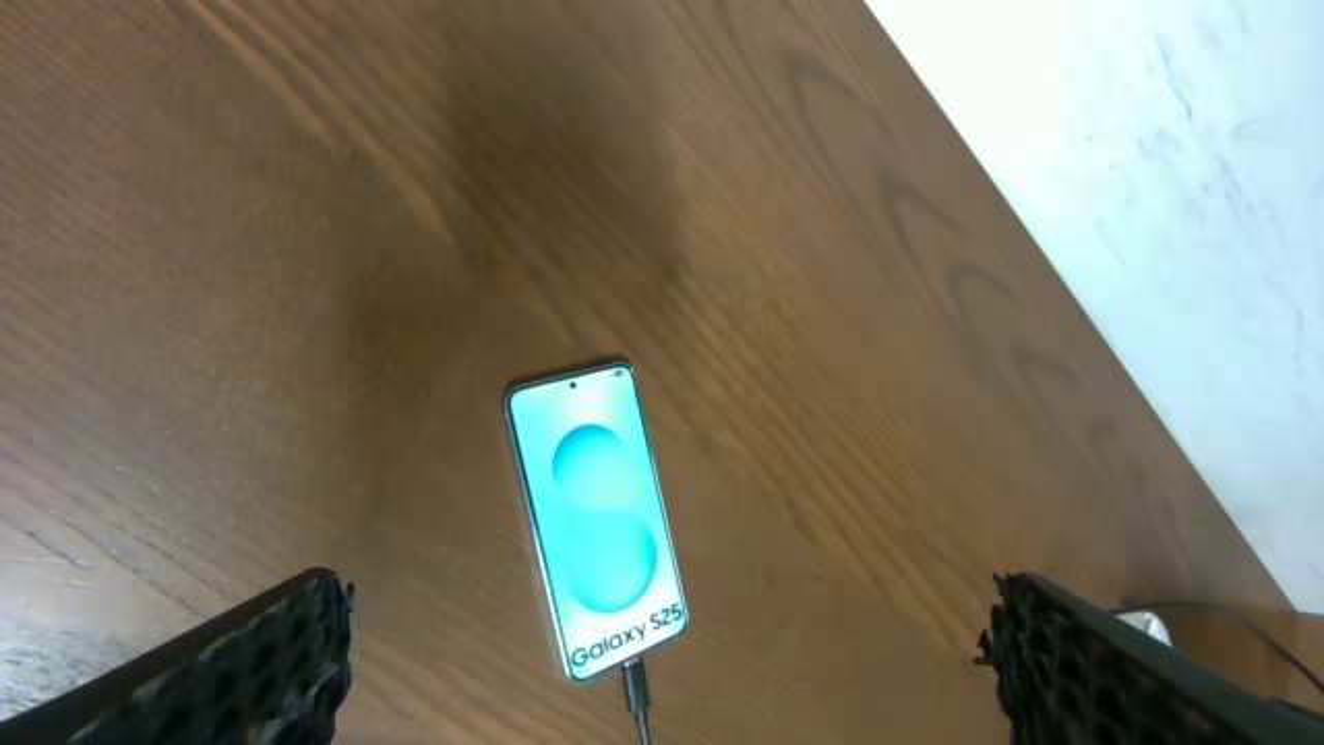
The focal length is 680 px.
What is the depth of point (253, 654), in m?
0.078
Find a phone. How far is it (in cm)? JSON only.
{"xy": [572, 410], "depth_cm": 33.0}
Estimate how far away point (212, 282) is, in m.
0.260
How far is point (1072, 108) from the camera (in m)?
0.482
